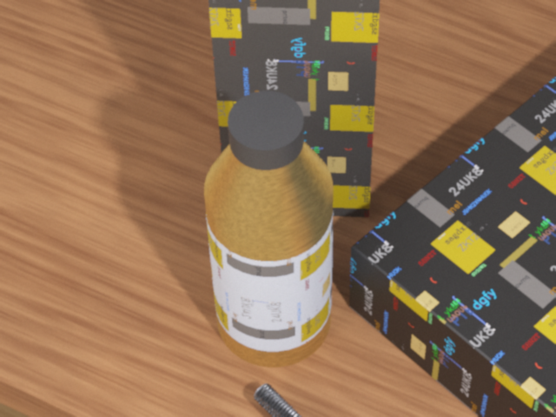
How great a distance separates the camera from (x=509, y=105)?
0.796 m

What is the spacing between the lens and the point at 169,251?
74.7 cm

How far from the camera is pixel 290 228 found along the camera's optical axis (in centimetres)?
62.3

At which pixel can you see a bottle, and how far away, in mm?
(270, 234), 622 mm

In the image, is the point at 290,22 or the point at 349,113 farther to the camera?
the point at 349,113

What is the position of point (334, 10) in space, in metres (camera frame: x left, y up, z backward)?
(-0.024, 0.082, -0.635)

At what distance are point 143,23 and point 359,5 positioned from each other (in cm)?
22.9

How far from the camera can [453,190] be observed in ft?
2.297

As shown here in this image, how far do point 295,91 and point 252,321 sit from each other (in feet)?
0.340

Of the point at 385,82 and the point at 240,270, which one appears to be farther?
the point at 385,82

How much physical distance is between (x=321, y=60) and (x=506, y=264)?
12.2cm

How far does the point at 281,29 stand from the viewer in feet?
2.121

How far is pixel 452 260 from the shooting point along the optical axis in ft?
2.225

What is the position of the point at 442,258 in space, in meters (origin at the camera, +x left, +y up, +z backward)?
(-0.073, -0.022, -0.679)

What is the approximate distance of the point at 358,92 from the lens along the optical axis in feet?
2.223

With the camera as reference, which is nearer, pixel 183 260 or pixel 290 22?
pixel 290 22

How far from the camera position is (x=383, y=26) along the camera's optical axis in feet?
2.721

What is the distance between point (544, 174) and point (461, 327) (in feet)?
0.303
